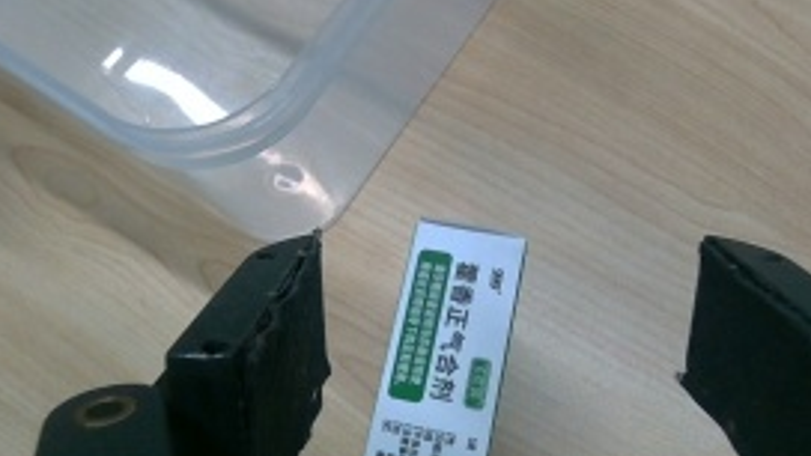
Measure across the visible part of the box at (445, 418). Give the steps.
Actual size ≈ 2.6 cm
Edge pixels: (375, 406), (490, 427)
Apparent size = √((490 − 375)² + (427 − 406)²) = 117 px
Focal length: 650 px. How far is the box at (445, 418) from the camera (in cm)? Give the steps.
Depth = focal length × actual size ÷ apparent size = 650 × 2.6 ÷ 117 = 14.4 cm
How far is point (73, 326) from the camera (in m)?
0.25
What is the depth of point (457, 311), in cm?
15.3
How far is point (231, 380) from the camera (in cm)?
6.8
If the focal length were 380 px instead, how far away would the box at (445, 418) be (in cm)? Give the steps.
Depth = focal length × actual size ÷ apparent size = 380 × 2.6 ÷ 117 = 8.4 cm
